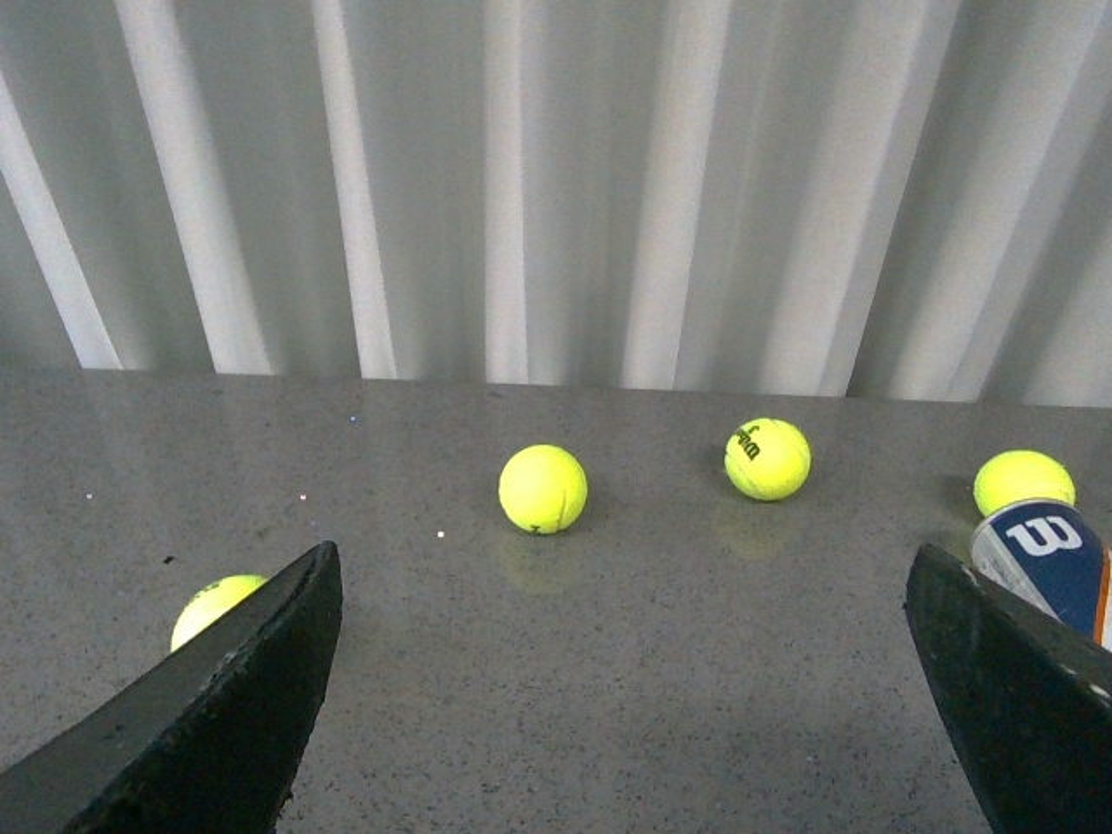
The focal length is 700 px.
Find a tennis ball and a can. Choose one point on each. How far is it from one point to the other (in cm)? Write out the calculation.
Tennis ball: pixel (542, 485), depth ≈ 50.7 cm
Can: pixel (1036, 548), depth ≈ 41.0 cm
Gap across the image ≈ 29.8 cm
Depth gap = 50.7 − 41.0 = 9.7 cm
Total distance = √(gap across the image² + depth gap²) = √(29.8² + 9.7²) = 31.3 cm
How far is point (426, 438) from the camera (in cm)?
65.0
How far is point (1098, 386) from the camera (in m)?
0.744
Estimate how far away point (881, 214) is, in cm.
64.3
